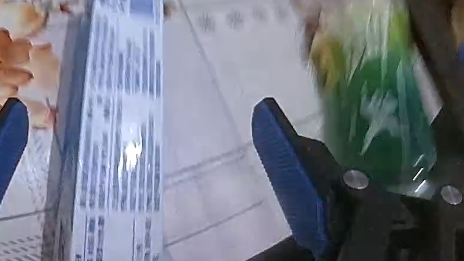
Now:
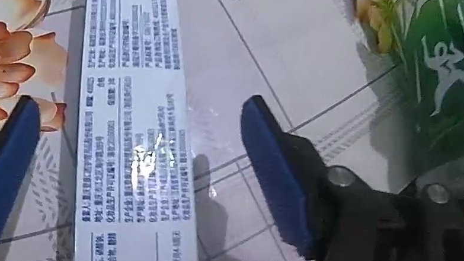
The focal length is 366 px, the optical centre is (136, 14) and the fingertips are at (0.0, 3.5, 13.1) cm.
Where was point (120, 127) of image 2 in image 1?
[112, 136]
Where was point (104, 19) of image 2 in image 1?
[104, 48]
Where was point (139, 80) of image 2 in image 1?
[128, 101]
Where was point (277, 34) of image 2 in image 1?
[239, 65]
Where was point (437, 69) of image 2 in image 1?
[371, 113]
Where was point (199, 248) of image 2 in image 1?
[164, 234]
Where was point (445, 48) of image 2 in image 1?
[381, 95]
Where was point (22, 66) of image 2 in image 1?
[21, 71]
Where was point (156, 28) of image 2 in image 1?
[144, 60]
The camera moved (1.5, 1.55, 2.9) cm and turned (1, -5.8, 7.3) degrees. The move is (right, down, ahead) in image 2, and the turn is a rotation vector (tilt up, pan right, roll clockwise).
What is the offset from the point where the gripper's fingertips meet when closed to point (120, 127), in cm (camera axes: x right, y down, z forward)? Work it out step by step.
In image 1: (112, 136)
Lens distortion: small
With the camera's turn undone = (112, 136) rotated by (-1, 5.8, -7.3) degrees = (165, 143)
Shift in x = 165 - 120 = 45 px
Pixels from centre = 165 - 136 = 29 px
Depth = (focal length · move right - pixels from centre · move ahead) / shift = (366 · 1.5 - 29 · 2.9) / 45 = (549 - 84.1) / 45 = 464.9 / 45 = 10.3 cm
Right of the camera = (x - centre x) · depth / focal length = (120 - 136) · 10.3 / 366 = -0.5 cm
Down from the camera = (y - centre y) · depth / focal length = (127 - 14) · 10.3 / 366 = 3.2 cm
Offset = (right, down, depth) - fingertips = (-0.5, 3.2, 10.3) - (0.0, 3.5, 13.1) = (-0.5, -0.3, -2.8) cm
Would closing now pinch that exact spot? maybe
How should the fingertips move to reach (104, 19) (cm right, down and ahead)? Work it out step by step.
In image 1: (104, 48)
Lens distortion: small
With the camera's turn undone = (104, 48) rotated by (-1, 5.8, -7.3) degrees = (146, 56)
Shift in x = 146 - 104 = 42 px
Pixels from centre = 146 - 136 = 10 px
Depth = (focal length · move right - pixels from centre · move ahead) / shift = (366 · 1.5 - 10 · 2.9) / 42 = (549 - 29) / 42 = 520 / 42 = 12.4 cm
Right of the camera = (x - centre x) · depth / focal length = (104 - 136) · 12.4 / 366 = -1.1 cm
Down from the camera = (y - centre y) · depth / focal length = (19 - 14) · 12.4 / 366 = 0.2 cm
Offset = (right, down, depth) - fingertips = (-1.1, 0.2, 12.4) - (0.0, 3.5, 13.1) = (-1.1, -3.3, -0.7) cm
Would closing now pinch that exact spot? no
